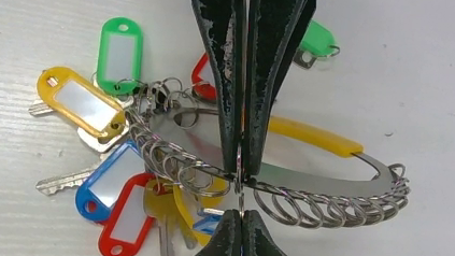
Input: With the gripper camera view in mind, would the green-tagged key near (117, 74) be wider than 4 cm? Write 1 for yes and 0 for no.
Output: 0
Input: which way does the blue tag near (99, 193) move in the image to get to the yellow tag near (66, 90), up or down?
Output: up
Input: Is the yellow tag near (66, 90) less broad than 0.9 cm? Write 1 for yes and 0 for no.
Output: 0
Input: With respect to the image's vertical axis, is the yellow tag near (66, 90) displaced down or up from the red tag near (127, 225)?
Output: up
